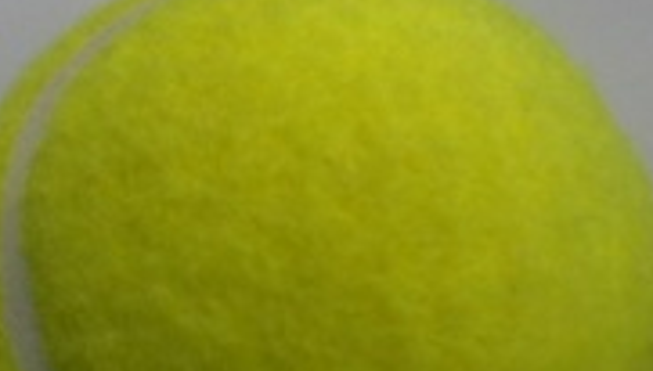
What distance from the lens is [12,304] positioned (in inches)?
1.72

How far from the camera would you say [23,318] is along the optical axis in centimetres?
4.3

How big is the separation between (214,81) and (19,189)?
1.4cm

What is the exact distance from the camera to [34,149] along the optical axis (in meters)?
0.046

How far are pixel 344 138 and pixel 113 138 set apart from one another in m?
0.013

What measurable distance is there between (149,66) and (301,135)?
10mm

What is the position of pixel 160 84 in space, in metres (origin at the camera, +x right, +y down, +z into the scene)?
(-0.009, -0.006, 0.044)

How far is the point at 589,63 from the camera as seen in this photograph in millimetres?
344

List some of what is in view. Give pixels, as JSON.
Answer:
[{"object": "tennis ball", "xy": [312, 300]}]

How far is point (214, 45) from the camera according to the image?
45mm

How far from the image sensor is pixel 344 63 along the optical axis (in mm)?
44

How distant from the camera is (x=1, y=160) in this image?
0.048 meters

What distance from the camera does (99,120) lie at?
0.044 metres

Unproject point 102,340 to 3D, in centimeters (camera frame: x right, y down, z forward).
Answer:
(-1.2, 0.8, 4.1)
